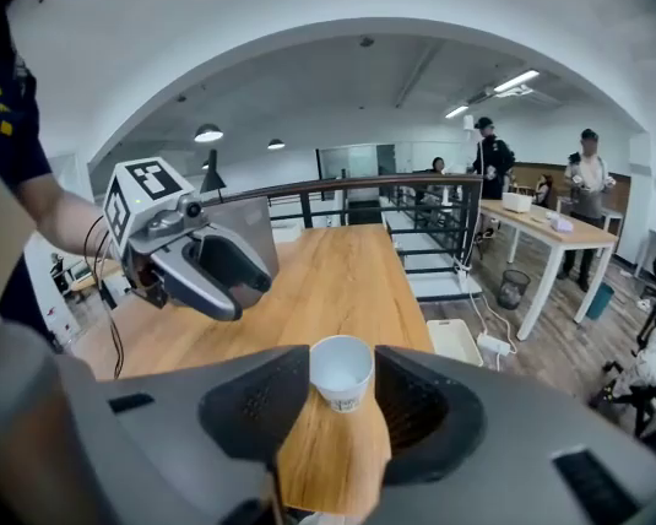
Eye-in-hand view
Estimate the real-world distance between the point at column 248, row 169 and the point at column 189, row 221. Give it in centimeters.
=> 759.5 cm
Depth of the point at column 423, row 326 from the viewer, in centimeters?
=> 31.4 cm
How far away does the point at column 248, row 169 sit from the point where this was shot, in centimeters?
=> 628.6 cm
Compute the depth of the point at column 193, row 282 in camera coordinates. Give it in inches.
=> 5.6 in
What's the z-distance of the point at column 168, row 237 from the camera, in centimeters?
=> 15.7 cm
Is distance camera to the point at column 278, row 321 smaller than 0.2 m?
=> nope
